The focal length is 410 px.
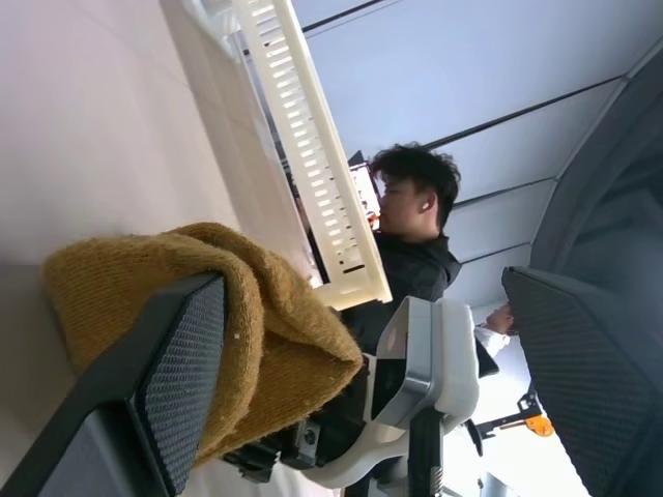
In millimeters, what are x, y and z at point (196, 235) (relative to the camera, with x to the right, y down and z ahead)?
(-42, -5, 124)

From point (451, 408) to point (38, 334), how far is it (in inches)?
5.17

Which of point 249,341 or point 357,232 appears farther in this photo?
point 357,232

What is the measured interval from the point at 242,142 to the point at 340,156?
6.94 inches

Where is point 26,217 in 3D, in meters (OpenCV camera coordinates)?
(-0.103, -0.011, 0.134)

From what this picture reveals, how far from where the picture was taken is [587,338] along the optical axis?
0.069 meters

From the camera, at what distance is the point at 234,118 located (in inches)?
19.05

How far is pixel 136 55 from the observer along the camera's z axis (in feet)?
0.872

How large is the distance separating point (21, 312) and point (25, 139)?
67 mm

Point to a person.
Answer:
(413, 227)

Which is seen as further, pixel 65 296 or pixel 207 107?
pixel 207 107

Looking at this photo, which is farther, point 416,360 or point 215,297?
point 416,360

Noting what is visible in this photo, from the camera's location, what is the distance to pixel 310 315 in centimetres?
13.1

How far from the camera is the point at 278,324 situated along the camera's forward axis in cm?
12.9

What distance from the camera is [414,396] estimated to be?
13.6 cm

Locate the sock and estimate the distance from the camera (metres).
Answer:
(238, 301), 0.099 metres

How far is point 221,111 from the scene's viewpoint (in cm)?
42.9

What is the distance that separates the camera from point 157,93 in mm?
279
